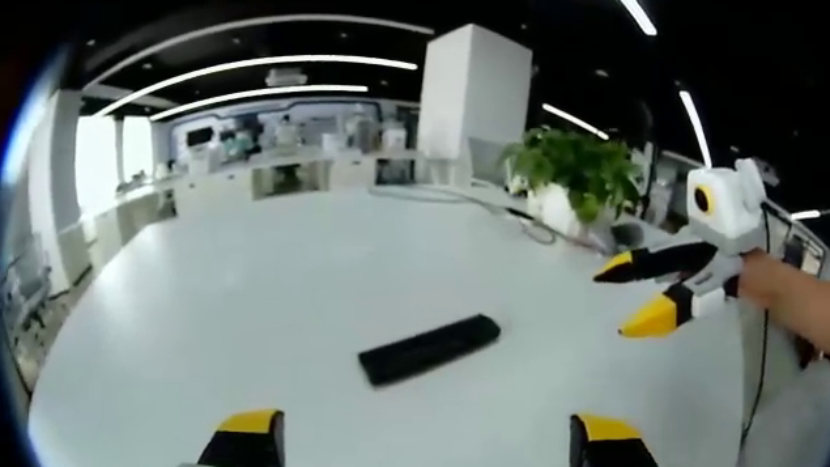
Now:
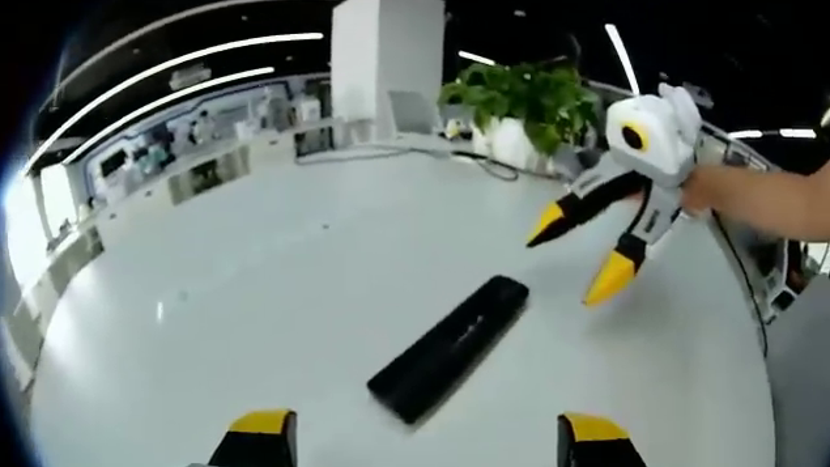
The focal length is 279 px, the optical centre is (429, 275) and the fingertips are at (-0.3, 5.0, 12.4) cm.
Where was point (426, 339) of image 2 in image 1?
[411, 339]
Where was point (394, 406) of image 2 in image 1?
[370, 370]
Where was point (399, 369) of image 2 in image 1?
[384, 351]
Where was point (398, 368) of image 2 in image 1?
[383, 350]
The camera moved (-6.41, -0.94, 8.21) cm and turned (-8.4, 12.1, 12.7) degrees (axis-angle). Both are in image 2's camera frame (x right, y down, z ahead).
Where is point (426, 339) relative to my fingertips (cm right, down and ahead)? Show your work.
Match in image 1: (411, 339)
Lens distortion: small
With the camera's turn undone = (411, 339) rotated by (8.4, -12.1, -12.7) degrees = (362, 308)
Shift in x = 362 − 426 = -64 px
Pixels from centre = 362 − 429 = -67 px
Depth = (focal length × move right − pixels from centre × move ahead) ÷ shift = (279 × (-6.41) − (-67) × 8.21) ÷ (-64) = (-1788.39 − (-550.07)) ÷ (-64) = -1238.32 ÷ (-64) = 19.3 cm
Right of the camera = (x − centre x) × depth ÷ focal length = (426 − 429) × 19.3 ÷ 279 = -0.2 cm
Down from the camera = (y − centre y) × depth ÷ focal length = (339 − 275) × 19.3 ÷ 279 = 4.4 cm
From the fingertips = (right, down, depth) − fingertips = (-0.2, 4.4, 19.3) − (-0.3, 5.0, 12.4) = (0.1, -0.6, 6.9) cm
If I closed now, would that point be between the fingertips? no
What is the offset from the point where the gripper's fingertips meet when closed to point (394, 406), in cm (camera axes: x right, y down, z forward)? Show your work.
Match in image 1: (370, 370)
Lens distortion: small
With the camera's turn undone = (370, 370) rotated by (8.4, -12.1, -12.7) degrees = (328, 348)
Shift in x = 328 − 394 = -66 px
Pixels from centre = 328 − 429 = -101 px
Depth = (focal length × move right − pixels from centre × move ahead) ÷ shift = (279 × (-6.41) − (-101) × 8.21) ÷ (-66) = (-1788.39 − (-829.21)) ÷ (-66) = -959.18 ÷ (-66) = 14.5 cm
Right of the camera ≈ -2.0 cm
Down from the camera ≈ 7.3 cm
From the fingertips = (right, down, depth) − fingertips = (-2.0, 7.3, 14.5) − (-0.3, 5.0, 12.4) = (-1.7, 2.3, 2.1) cm
If I closed now, would that point be between the fingertips? no
